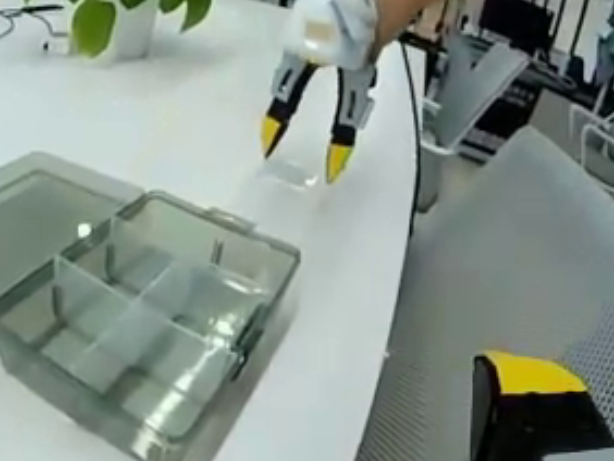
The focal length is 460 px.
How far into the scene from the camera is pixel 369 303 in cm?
34.8

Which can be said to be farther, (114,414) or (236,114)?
(236,114)

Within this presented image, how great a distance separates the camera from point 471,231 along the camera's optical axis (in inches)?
14.31

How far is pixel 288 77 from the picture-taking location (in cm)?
43.5

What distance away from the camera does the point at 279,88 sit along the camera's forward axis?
0.44 meters

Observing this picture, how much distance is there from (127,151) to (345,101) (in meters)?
0.22

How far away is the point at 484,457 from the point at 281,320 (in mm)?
225

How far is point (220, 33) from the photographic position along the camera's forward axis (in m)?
1.01

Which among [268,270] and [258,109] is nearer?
[268,270]

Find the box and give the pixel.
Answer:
(140,405)

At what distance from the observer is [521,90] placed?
2680 mm

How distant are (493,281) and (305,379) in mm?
144

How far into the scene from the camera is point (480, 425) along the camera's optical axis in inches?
3.87

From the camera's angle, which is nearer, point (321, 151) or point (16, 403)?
point (16, 403)

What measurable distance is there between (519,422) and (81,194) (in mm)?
316

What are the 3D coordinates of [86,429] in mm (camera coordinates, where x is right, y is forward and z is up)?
(-103, 195, -104)

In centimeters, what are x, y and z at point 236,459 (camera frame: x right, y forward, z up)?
(-3.0, 21.2, -11.9)

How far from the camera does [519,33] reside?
297.4cm
